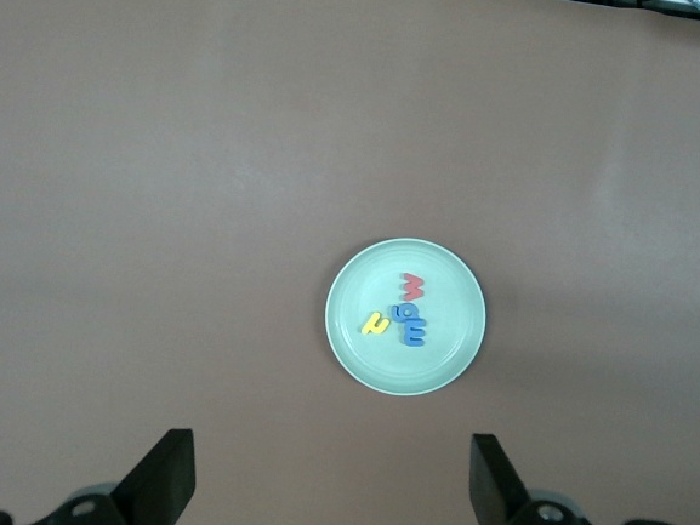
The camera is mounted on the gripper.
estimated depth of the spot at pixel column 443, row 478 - 24.4 inches
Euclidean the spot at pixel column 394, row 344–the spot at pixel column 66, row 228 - 18.0 inches
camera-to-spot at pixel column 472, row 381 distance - 24.1 inches
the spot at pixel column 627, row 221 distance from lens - 23.2 inches
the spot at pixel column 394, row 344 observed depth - 24.0 inches
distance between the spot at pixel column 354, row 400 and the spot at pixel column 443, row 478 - 6.3 inches
